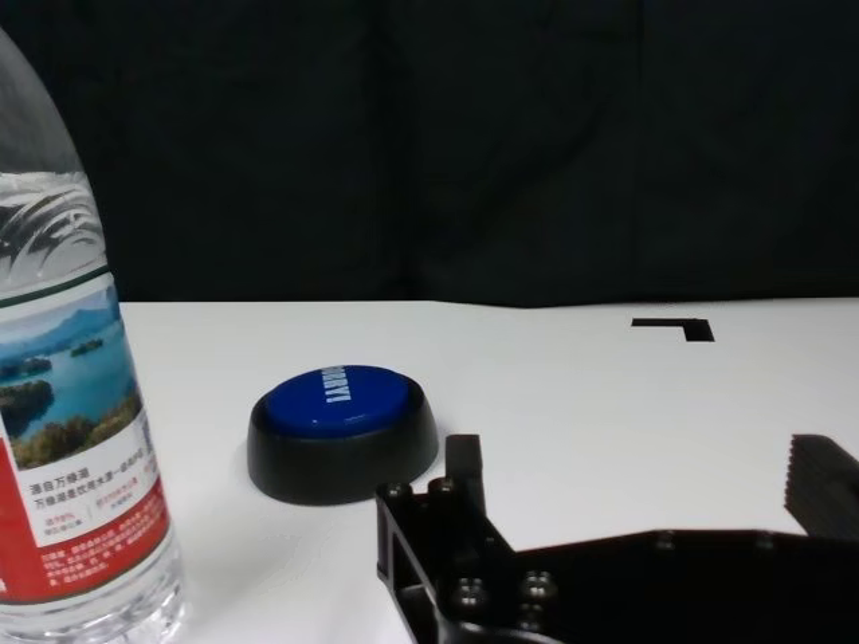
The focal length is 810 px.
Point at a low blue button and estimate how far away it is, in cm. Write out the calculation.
Pixel: (336, 401)
Opposite edges: (264, 405), (407, 398)
Apparent span = √((407 - 264)² + (405 - 398)²) = 143 px
Physical span ≈ 6.3 cm
Distance = focal length × physical span / apparent span = 810 × 6.3 / 143 = 35.7 cm
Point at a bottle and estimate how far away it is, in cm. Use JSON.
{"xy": [90, 569], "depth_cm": 24.1}
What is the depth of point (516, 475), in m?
0.356
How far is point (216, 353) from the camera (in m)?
0.531
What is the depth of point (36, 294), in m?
0.212
